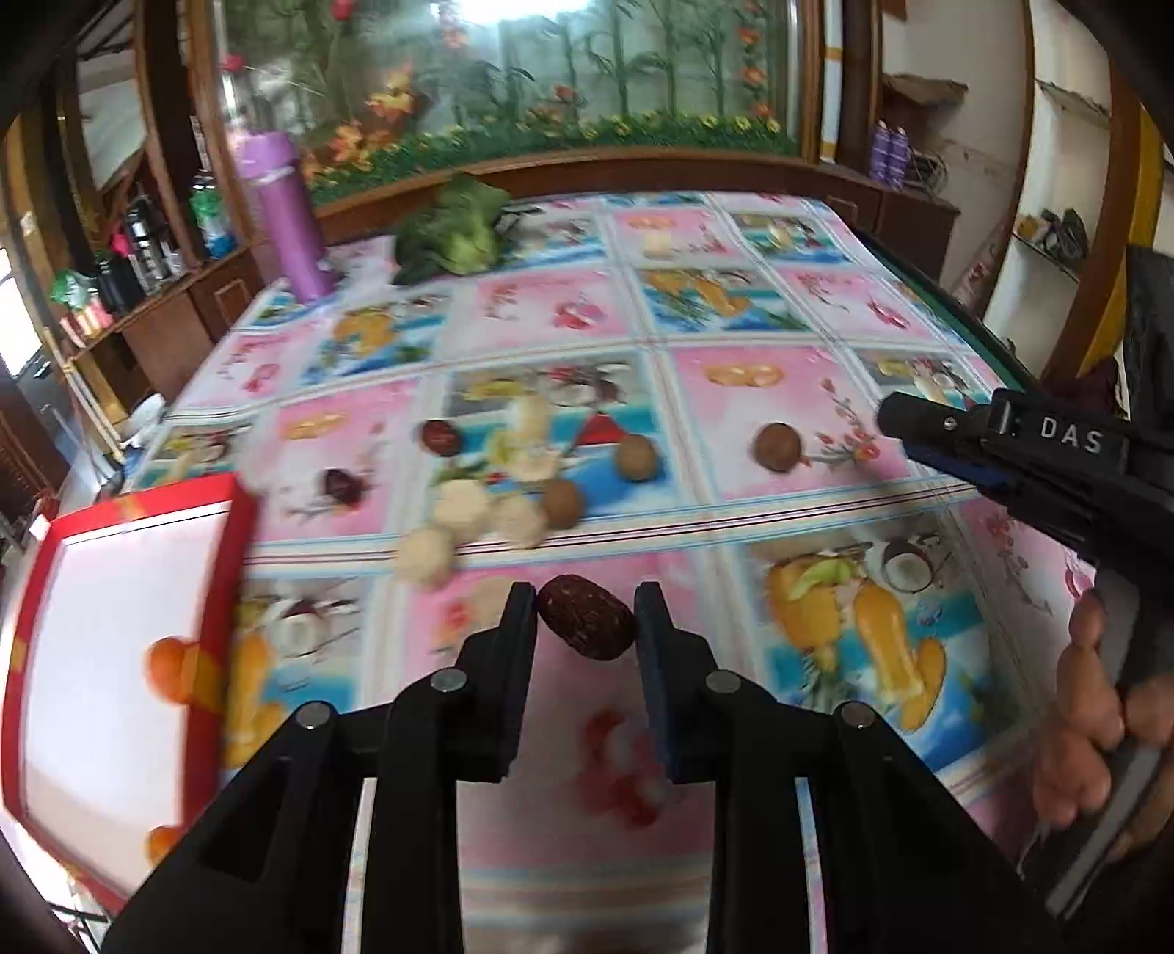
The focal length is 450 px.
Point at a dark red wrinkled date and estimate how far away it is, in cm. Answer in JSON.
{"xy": [588, 617], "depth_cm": 11.1}
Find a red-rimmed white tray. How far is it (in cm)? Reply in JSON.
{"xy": [235, 529], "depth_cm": 19.6}
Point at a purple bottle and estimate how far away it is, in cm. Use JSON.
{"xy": [283, 213], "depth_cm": 34.8}
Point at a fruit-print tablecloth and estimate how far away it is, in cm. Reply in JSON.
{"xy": [734, 382], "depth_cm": 26.5}
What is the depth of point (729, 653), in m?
0.160
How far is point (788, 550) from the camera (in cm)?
18.7
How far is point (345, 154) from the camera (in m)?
0.895
